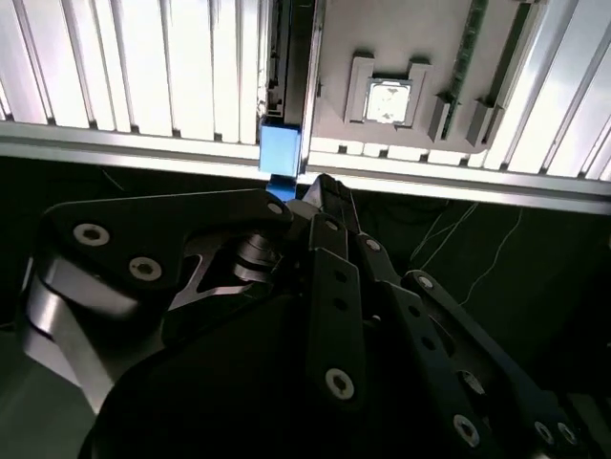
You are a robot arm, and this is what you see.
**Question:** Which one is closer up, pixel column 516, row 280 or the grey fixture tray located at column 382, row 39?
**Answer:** grey fixture tray located at column 382, row 39

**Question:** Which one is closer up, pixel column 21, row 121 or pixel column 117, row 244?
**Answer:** pixel column 117, row 244

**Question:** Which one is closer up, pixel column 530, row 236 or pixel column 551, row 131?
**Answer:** pixel column 551, row 131

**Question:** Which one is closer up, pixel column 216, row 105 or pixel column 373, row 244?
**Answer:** pixel column 373, row 244

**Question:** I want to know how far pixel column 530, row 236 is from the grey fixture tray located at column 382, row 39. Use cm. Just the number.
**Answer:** 136.7

